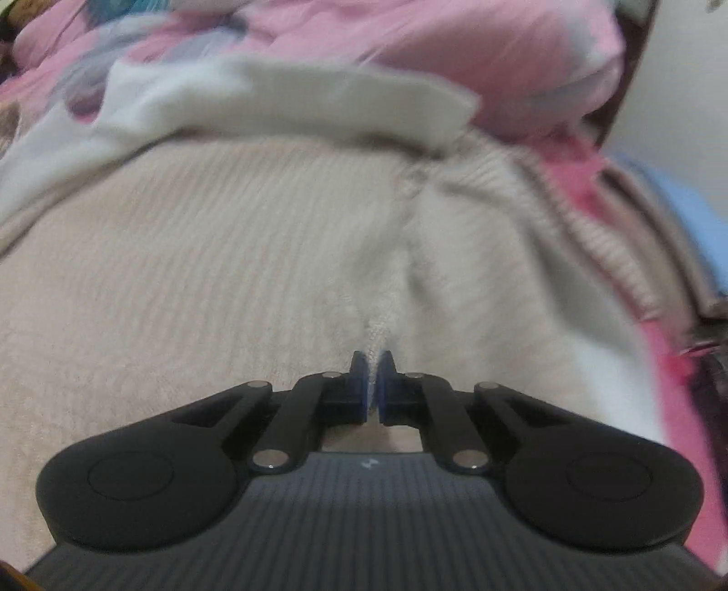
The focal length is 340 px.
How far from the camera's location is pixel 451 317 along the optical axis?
0.226 m

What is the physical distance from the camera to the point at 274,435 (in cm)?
6.3

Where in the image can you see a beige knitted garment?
(205, 282)

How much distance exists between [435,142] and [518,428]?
1.028ft

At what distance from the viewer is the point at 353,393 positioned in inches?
3.65

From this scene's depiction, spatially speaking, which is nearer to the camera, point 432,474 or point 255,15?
point 432,474

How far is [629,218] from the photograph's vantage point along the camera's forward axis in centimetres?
36.5

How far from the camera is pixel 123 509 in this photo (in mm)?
36

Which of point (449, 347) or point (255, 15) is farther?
point (255, 15)

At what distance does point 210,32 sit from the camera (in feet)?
1.391

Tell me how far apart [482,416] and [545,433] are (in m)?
0.023

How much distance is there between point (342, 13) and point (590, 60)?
37.8 cm

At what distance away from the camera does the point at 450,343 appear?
21.4cm

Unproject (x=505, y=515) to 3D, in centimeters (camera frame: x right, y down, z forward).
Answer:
(2.2, 3.6, 4.2)

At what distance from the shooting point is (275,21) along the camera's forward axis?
409 millimetres

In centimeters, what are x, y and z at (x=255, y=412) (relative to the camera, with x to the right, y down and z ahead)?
(-2.8, 2.9, 7.5)

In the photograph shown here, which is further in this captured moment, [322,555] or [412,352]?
[412,352]

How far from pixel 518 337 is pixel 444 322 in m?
0.052
